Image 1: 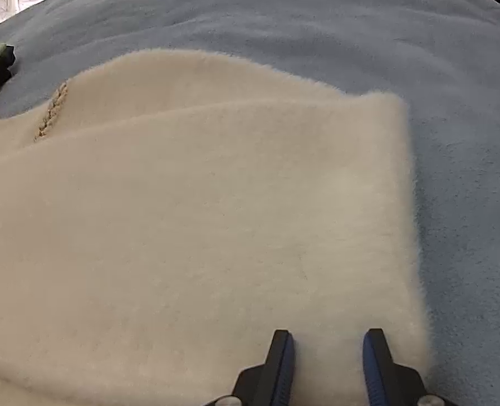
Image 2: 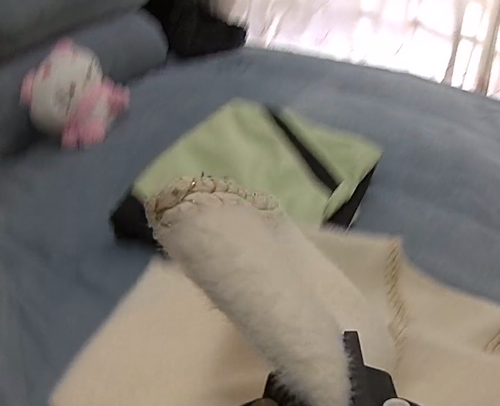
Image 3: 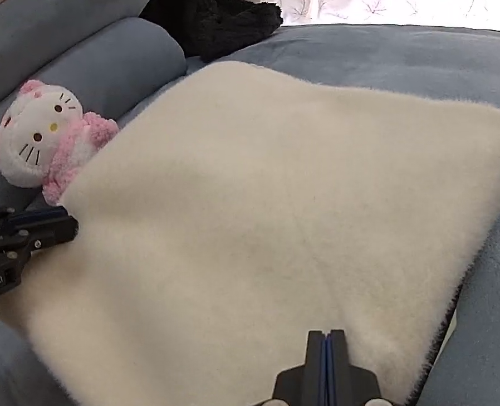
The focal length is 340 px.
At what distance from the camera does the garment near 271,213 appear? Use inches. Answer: 6 in
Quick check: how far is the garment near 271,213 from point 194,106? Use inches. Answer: 5 in
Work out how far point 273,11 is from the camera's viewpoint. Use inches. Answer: 34 in
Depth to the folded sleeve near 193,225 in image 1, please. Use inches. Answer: 6 in
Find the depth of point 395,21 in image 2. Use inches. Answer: 40 in
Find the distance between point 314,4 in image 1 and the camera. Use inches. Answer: 14 in
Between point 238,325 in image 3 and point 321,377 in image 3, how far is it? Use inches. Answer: 2 in
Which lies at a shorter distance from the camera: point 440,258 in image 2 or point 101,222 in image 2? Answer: Point 440,258 in image 2
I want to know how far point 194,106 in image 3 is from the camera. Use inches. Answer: 10 in
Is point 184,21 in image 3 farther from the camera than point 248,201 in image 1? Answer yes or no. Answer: Yes
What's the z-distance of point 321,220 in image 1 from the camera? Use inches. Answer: 6 in
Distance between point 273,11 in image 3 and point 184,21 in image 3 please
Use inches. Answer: 10 in
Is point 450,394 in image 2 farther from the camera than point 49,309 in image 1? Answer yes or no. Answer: Yes
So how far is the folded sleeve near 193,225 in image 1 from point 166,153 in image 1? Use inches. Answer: 2 in
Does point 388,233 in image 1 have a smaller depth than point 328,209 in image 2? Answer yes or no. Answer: Yes
